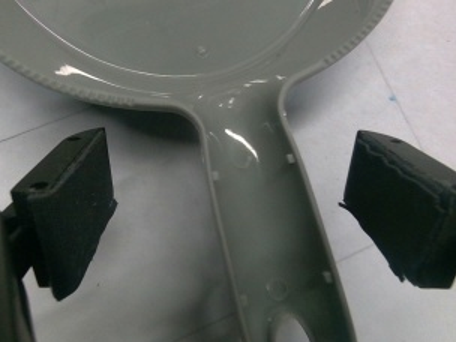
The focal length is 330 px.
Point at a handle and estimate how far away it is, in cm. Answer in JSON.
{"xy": [284, 276], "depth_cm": 9.4}
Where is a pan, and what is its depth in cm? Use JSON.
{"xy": [204, 60], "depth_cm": 12.8}
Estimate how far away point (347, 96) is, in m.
0.130
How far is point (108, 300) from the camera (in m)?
0.113
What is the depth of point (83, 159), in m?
0.085
